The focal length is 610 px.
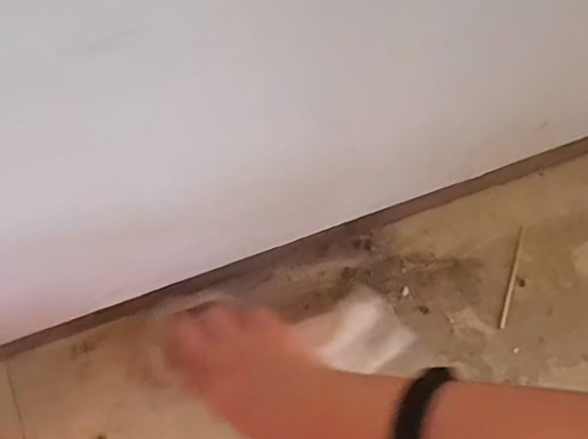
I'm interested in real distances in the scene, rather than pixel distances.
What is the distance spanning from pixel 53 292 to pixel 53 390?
0.109 meters

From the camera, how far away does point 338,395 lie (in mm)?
386

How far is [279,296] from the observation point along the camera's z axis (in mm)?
529

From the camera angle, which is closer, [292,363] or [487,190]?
[292,363]

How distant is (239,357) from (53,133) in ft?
0.729

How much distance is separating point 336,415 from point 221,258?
0.172 meters

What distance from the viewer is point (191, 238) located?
1.631ft

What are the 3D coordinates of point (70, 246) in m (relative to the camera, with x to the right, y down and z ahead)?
(-0.168, 0.020, 0.459)

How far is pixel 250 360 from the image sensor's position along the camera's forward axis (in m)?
0.408

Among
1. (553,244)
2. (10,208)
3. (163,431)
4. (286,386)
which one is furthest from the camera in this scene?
(553,244)

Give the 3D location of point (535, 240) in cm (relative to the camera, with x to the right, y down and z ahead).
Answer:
(21.7, 1.9, 54.8)

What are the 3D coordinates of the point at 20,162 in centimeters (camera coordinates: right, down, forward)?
(-20.2, -4.2, 44.9)

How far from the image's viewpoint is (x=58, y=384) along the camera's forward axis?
0.505 m

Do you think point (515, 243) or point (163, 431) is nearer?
point (163, 431)

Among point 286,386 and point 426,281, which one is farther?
point 426,281

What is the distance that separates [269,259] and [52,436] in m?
0.226

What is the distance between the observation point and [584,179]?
1.868 ft

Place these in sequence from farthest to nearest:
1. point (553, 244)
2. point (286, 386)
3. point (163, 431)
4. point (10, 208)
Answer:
point (553, 244)
point (163, 431)
point (10, 208)
point (286, 386)

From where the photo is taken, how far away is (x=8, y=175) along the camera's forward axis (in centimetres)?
44.2

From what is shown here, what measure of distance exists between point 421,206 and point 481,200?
0.188 ft

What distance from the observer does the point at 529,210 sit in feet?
1.828

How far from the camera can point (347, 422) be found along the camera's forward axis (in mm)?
380

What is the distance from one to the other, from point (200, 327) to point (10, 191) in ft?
0.559
